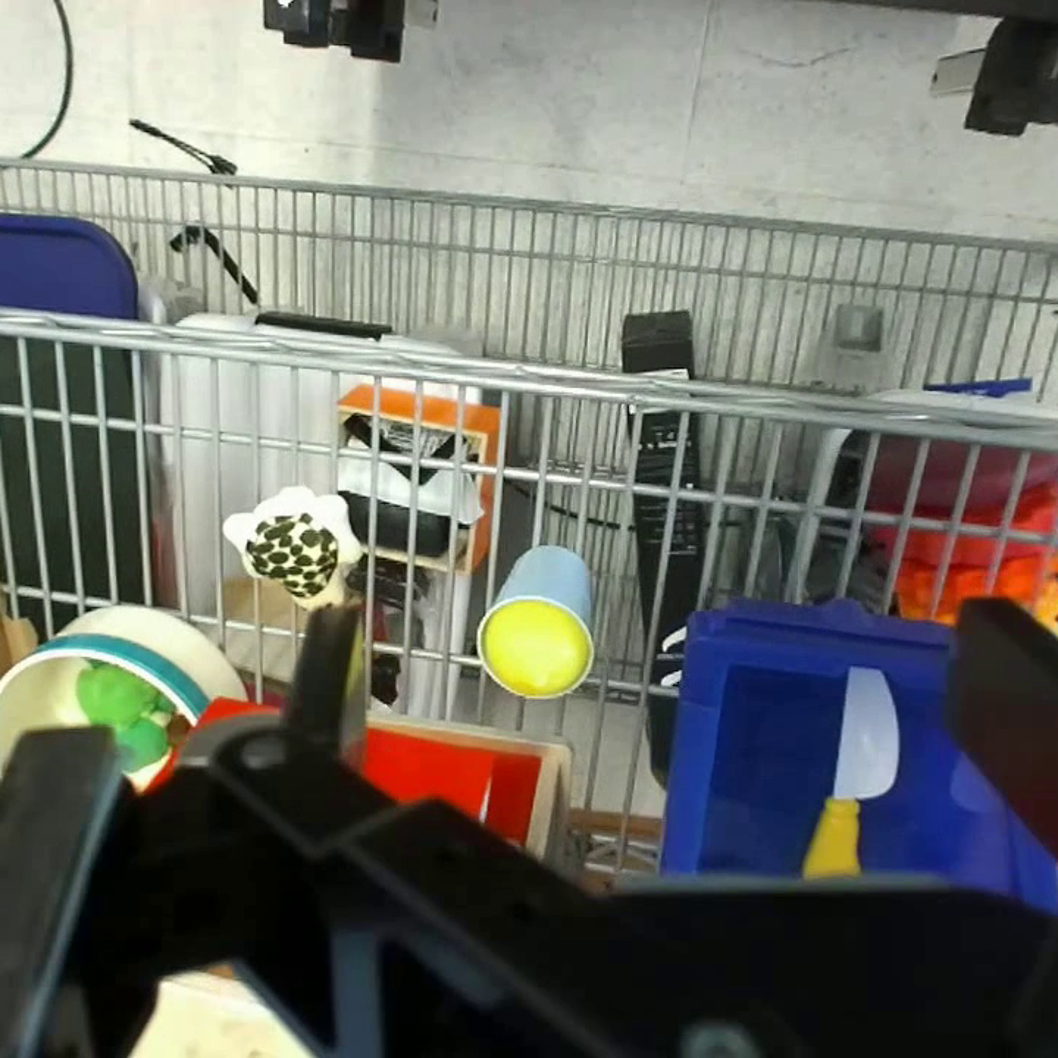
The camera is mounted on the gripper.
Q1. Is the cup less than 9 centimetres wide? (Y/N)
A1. Y

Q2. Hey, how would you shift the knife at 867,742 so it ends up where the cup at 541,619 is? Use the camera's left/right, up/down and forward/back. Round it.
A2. 15 centimetres to the left, 6 centimetres up and 5 centimetres back

